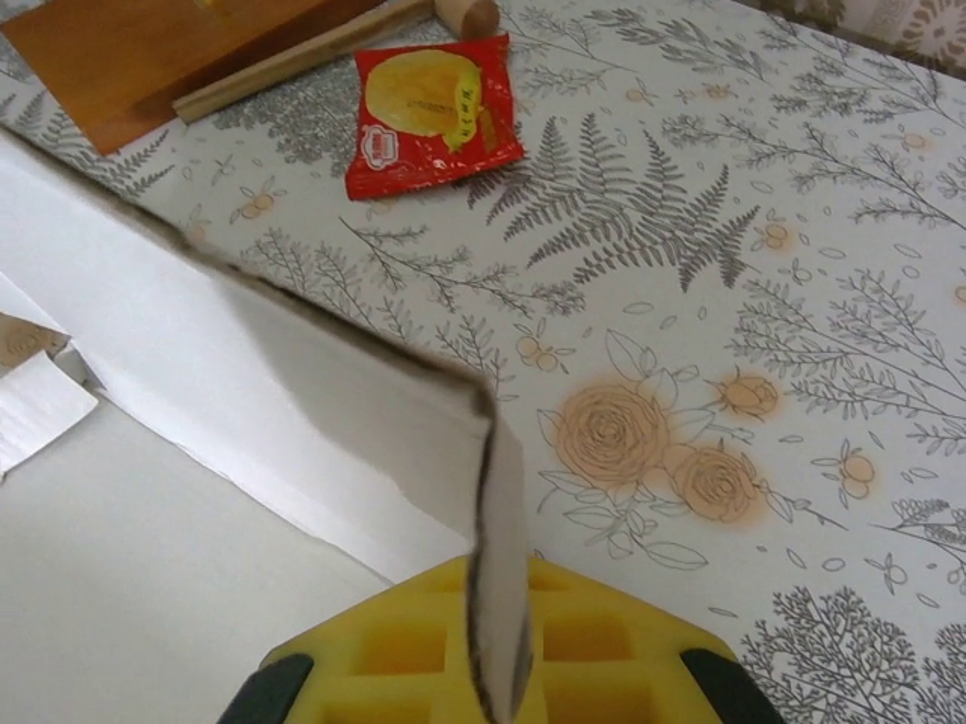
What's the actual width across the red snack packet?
7.8cm
